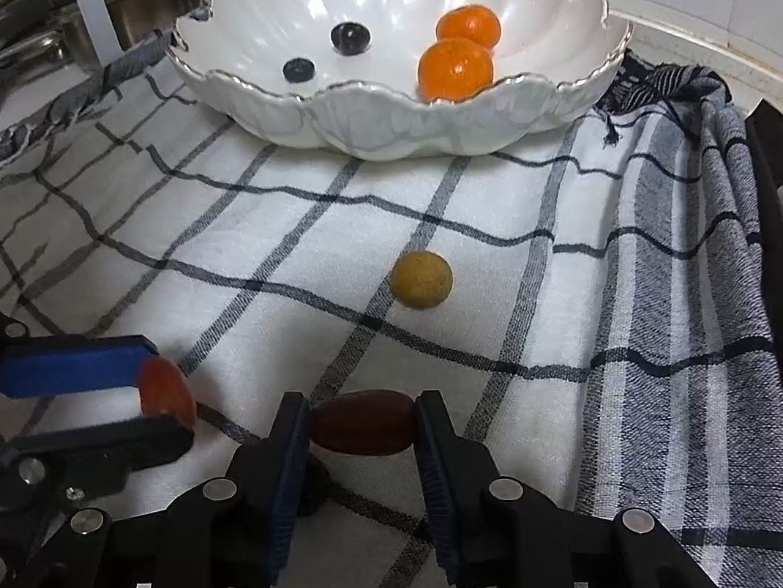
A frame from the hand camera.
Which half of the photo would you search to find the part of the white scalloped bowl near column 574, row 21, right or left?

right

Treating the image as a 2D array with row 0 at the bottom, is the round yellow-brown fruit near column 421, row 279 in a lower-numbered row than the darker red oblong fruit near column 364, row 422?

no

In a Cartesian frame with y pointing up over the image, would subtracting the y of the round yellow-brown fruit near column 421, row 279 from the y of the darker red oblong fruit near column 364, row 422 give a negative or positive number?

negative

